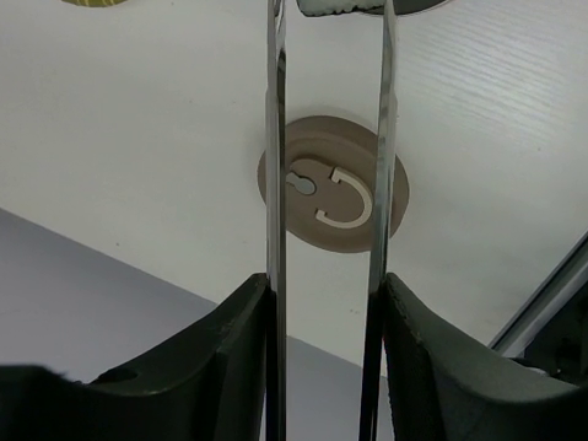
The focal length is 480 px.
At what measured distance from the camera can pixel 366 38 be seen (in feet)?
0.94

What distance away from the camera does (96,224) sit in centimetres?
55.7

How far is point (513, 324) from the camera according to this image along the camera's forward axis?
40.1cm

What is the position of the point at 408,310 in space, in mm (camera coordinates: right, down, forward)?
(26, 20, 107)

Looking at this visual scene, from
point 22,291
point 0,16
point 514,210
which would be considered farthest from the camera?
point 22,291

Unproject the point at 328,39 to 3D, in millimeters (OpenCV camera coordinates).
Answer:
(22, -112, 296)

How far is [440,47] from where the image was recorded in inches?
10.67

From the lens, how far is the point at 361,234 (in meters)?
0.38

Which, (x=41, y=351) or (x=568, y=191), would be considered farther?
(x=41, y=351)

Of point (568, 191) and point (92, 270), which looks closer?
point (568, 191)

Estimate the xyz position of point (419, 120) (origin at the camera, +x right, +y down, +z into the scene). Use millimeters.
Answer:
(82, -65, 308)

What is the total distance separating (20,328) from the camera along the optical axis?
59.6 cm

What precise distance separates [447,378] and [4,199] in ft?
2.16

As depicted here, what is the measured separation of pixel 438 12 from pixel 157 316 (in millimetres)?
506

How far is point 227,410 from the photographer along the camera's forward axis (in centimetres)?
8.3

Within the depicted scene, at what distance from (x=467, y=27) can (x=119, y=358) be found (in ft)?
1.71

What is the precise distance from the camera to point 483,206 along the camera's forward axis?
0.33m

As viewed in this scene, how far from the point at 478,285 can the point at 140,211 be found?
1.108 feet

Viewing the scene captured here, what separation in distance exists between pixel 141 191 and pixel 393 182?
0.847ft

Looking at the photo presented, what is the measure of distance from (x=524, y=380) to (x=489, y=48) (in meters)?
0.24

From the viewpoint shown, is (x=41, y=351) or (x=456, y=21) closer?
(x=456, y=21)

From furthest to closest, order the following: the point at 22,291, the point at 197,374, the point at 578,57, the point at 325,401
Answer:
the point at 22,291 > the point at 325,401 > the point at 578,57 > the point at 197,374

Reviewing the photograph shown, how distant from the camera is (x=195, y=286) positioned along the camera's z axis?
0.56 metres
